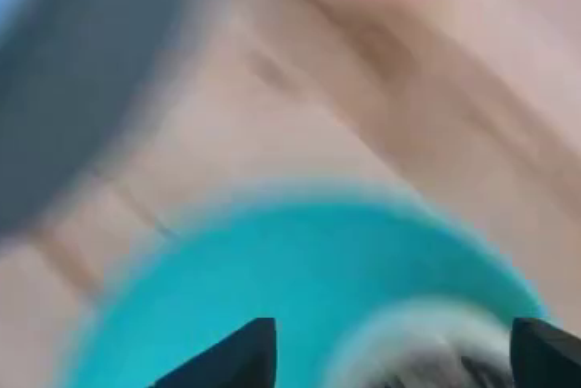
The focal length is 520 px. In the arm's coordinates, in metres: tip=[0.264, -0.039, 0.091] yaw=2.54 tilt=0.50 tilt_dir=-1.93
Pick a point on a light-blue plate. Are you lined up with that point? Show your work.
Light-blue plate: at (307, 257)
Where the gripper would land: (414, 334)
Offset right in the image ≈ -0.043 m
Offset up in the image ≈ 0.031 m
Image right, in the arm's axes = (cos(yaw), sin(yaw)) = (cos(2.54), sin(2.54)) = (-0.824, 0.566)
Image up, in the arm's axes = (-sin(yaw), cos(yaw)) = (-0.566, -0.824)
Move = offset right × image right + offset up × image up = -0.043 × (-0.824, 0.566) + 0.031 × (-0.566, -0.824) = (0.018, -0.050) m
Goal = tip + move = (0.264, -0.039) + (0.018, -0.050) = (0.282, -0.089) m
Distance to move = √(0.018² + (-0.050)²) = 0.053 m
Lined up (within 0.02 m)? 0.053 ≥ 0.02, so no
